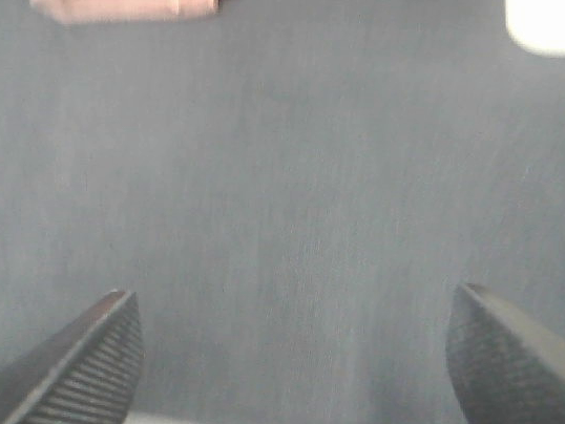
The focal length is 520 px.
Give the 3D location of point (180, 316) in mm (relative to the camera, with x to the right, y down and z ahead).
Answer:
(-69, 70, 359)

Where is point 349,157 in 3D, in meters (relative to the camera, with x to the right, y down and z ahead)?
(0.050, -0.040, 0.389)

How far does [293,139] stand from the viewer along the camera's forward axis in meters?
0.40

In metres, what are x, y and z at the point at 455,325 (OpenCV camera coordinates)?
(0.038, 0.025, 0.116)

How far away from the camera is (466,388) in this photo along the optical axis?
4.39 inches

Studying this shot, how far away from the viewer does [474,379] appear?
4.23 inches

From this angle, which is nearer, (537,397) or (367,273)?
(537,397)

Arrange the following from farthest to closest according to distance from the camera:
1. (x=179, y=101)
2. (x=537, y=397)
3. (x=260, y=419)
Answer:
(x=179, y=101)
(x=260, y=419)
(x=537, y=397)

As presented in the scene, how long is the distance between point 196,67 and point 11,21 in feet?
0.62

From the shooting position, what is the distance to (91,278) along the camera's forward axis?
1.238ft

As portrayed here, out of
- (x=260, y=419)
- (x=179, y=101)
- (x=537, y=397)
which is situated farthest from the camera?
(x=179, y=101)

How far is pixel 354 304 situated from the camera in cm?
34.8

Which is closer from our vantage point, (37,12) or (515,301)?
(515,301)

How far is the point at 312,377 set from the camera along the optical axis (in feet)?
1.10

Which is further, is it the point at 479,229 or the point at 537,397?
the point at 479,229

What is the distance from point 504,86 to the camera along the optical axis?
1.298ft

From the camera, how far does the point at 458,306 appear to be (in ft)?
0.37

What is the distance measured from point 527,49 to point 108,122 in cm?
33.6

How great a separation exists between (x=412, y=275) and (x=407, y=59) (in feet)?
0.58

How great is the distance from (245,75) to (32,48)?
196 mm

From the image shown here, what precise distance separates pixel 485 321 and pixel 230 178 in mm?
307

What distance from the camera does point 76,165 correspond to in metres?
0.41

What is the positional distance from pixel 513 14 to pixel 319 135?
18.1cm
